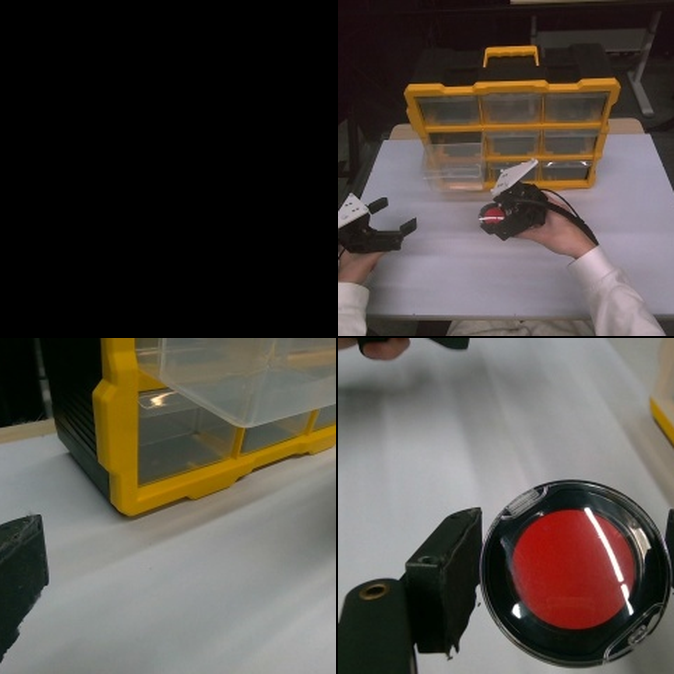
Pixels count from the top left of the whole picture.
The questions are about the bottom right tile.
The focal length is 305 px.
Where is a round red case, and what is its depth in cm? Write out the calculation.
Pixel: (576, 572)
Edges: (481, 573), (670, 573)
Apparent span = 670 - 481 = 189 px
Real span ≈ 5.0 cm
Depth = focal length * real span / apparent span = 305 * 5.0 / 189 = 8.1 cm
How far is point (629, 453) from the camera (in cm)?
27.5
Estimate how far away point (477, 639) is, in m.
0.20
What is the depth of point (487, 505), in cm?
24.9
